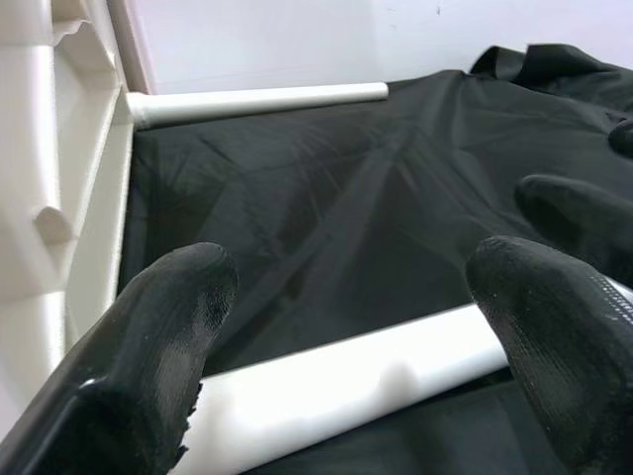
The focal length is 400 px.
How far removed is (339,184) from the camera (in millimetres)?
355

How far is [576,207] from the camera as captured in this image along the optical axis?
0.119 m

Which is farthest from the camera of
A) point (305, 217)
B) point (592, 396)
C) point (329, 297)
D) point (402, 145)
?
point (402, 145)

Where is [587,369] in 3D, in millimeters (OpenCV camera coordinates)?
(40, 20, 60)

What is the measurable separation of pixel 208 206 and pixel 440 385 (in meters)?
0.225

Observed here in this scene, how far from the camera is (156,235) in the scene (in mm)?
279

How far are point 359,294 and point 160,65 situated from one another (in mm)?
544

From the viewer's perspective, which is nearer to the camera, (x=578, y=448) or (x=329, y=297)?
(x=578, y=448)

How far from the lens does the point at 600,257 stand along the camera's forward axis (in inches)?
4.06

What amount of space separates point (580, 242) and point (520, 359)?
5.4cm

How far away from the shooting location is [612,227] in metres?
0.104

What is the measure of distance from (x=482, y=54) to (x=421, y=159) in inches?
20.00

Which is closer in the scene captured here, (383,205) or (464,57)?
(383,205)

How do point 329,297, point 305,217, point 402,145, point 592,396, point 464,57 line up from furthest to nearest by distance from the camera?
point 464,57 → point 402,145 → point 305,217 → point 329,297 → point 592,396

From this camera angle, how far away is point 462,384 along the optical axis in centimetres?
16.5

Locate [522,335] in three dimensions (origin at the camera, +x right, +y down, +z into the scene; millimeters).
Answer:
(39, 19, 77)

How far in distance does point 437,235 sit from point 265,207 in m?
0.131

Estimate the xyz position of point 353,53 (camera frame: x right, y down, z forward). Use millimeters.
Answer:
(63, -331, 724)

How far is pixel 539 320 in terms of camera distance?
72 millimetres

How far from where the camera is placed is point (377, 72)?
758 mm

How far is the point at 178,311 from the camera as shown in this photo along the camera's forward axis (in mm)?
69

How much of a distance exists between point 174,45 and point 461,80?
49.0 centimetres

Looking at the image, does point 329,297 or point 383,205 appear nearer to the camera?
point 329,297
